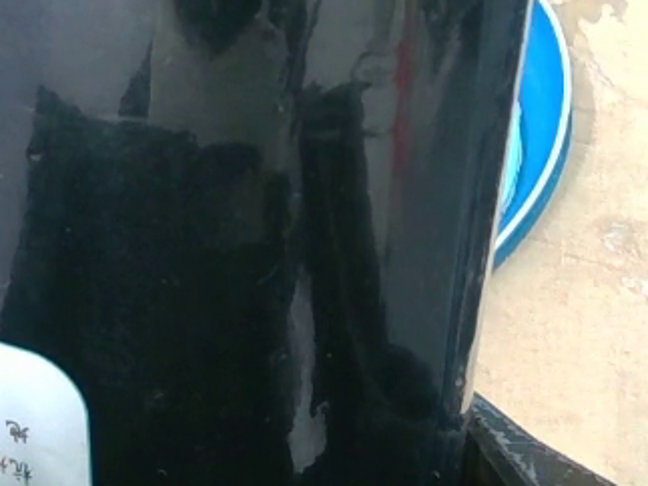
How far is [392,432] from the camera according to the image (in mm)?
86

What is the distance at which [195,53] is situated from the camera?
6.5 centimetres

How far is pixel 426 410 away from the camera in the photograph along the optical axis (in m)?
0.089

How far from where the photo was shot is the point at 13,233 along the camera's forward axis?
7.1cm

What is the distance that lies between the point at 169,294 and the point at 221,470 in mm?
18

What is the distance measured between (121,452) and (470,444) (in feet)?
0.157

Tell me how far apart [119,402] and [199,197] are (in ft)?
0.067

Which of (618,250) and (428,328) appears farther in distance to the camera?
(618,250)

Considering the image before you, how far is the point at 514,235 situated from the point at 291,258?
300 millimetres

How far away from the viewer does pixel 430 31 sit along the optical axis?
72 millimetres

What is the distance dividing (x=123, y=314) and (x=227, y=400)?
12 mm

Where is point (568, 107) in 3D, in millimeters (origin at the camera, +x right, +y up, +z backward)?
(103, 58, -373)

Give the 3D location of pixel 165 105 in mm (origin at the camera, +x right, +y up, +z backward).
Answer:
(-12, 11, -66)

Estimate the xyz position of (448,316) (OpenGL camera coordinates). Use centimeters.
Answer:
(1.2, -0.7, -8.6)

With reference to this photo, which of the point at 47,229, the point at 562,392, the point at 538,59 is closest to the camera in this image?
the point at 47,229

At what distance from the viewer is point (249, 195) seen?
0.230 ft

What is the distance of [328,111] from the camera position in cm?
7.0

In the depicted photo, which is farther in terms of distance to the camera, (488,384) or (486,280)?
(488,384)

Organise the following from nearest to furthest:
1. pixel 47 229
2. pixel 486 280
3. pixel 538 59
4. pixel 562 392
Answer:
pixel 47 229 < pixel 486 280 < pixel 562 392 < pixel 538 59

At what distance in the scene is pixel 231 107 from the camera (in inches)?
2.65

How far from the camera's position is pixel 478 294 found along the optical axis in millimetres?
93

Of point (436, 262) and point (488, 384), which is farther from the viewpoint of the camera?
point (488, 384)

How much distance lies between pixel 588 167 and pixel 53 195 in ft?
1.117
